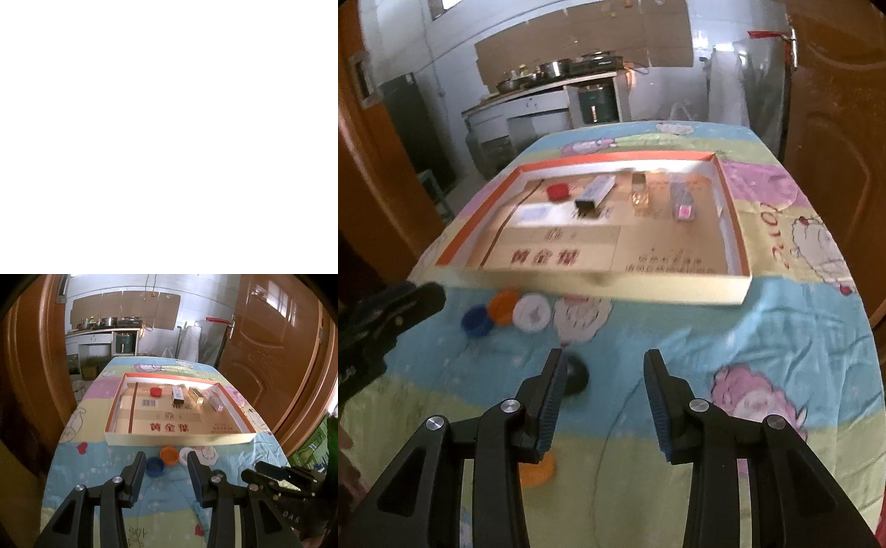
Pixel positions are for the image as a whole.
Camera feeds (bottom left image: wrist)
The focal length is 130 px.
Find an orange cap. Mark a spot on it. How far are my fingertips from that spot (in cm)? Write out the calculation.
Where the fingertips would meet: at (167, 455), depth ≈ 13.1 cm
Orange cap: at (169, 456), depth ≈ 19.6 cm
Forward = object depth − fingertip depth = 19.6 − 13.1 = 6.5 cm
Right of the fingertips ≈ 0.2 cm
Down from the fingertips ≈ 1.9 cm
Total distance = √(forward² + right² + down²) = √(6.5² + 0.2² + 1.9²) = 6.8 cm
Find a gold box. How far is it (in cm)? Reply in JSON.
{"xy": [195, 395], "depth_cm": 32.6}
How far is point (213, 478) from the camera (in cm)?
7.7
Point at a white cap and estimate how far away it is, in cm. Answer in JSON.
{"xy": [183, 456], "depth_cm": 19.9}
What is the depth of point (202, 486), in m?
0.072
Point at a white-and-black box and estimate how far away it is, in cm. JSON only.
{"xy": [178, 395], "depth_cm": 31.4}
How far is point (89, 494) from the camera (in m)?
0.063
